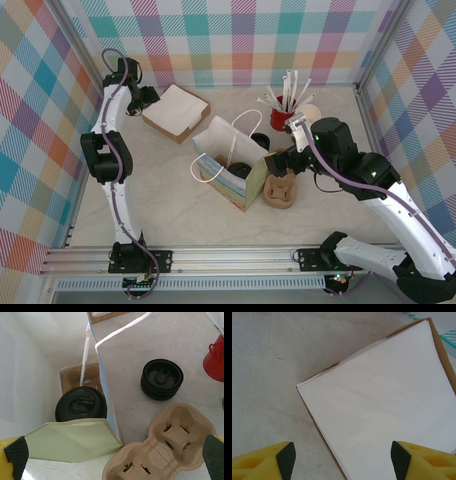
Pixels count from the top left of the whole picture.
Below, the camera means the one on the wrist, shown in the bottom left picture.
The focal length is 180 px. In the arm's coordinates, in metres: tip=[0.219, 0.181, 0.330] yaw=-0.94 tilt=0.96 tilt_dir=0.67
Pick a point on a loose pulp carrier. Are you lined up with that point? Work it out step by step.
Loose pulp carrier: pixel (164, 451)
Going straight down, the gripper lands at: (123, 466)
Offset right in the picture ≈ 0.072 m
Offset up in the picture ≈ 0.023 m
Picture right, in the arm's axes = (cos(yaw), sin(yaw)) = (cos(-0.94), sin(-0.94)) = (0.590, -0.808)
Picture up, in the arm's axes = (-sin(yaw), cos(yaw)) = (0.808, 0.590)
Move = offset right × picture right + offset up × picture up = 0.072 × (0.590, -0.808) + 0.023 × (0.808, 0.590) = (0.061, -0.045) m
Goal = tip + move = (0.219, 0.181) + (0.061, -0.045) = (0.280, 0.136) m
Length of the move = √(0.061² + (-0.045)²) = 0.076 m
Lined up (within 0.02 m)? 0.076 ≥ 0.02, so no
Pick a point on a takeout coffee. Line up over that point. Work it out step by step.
Takeout coffee: pixel (81, 404)
Going straight down, the gripper lands at: (123, 466)
Offset right in the picture ≈ -0.065 m
Offset up in the picture ≈ 0.094 m
Picture right, in the arm's axes = (cos(yaw), sin(yaw)) = (cos(-0.94), sin(-0.94)) = (0.590, -0.808)
Picture up, in the arm's axes = (-sin(yaw), cos(yaw)) = (0.808, 0.590)
Move = offset right × picture right + offset up × picture up = -0.065 × (0.590, -0.808) + 0.094 × (0.808, 0.590) = (0.038, 0.108) m
Goal = tip + move = (0.219, 0.181) + (0.038, 0.108) = (0.257, 0.289) m
Length of the move = √(0.038² + 0.108²) = 0.114 m
Already lined up (within 0.02 m)? 0.114 ≥ 0.02, so no
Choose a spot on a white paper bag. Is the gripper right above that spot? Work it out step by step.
White paper bag: pixel (37, 337)
Going straight down, the gripper lands at: (123, 466)
Offset right in the picture ≈ -0.142 m
Offset up in the picture ≈ 0.204 m
Picture right, in the arm's axes = (cos(yaw), sin(yaw)) = (cos(-0.94), sin(-0.94)) = (0.590, -0.808)
Picture up, in the arm's axes = (-sin(yaw), cos(yaw)) = (0.808, 0.590)
Move = offset right × picture right + offset up × picture up = -0.142 × (0.590, -0.808) + 0.204 × (0.808, 0.590) = (0.081, 0.235) m
Goal = tip + move = (0.219, 0.181) + (0.081, 0.235) = (0.300, 0.416) m
Length of the move = √(0.081² + 0.235²) = 0.249 m
Lined up (within 0.02 m)? 0.249 ≥ 0.02, so no
